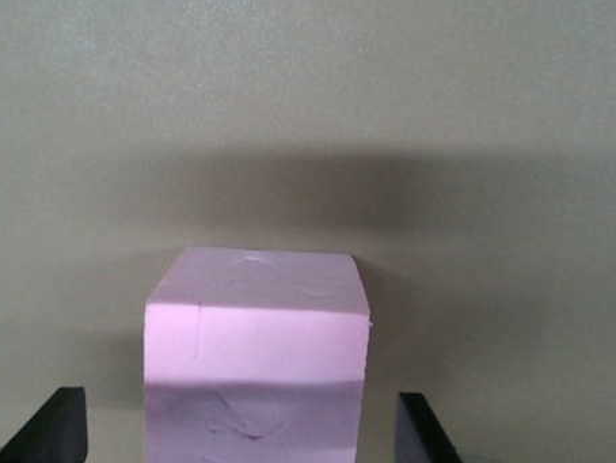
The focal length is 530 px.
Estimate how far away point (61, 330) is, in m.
0.21
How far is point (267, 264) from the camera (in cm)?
18.8
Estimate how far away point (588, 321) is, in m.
0.21
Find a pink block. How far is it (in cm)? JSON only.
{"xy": [257, 336], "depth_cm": 14.8}
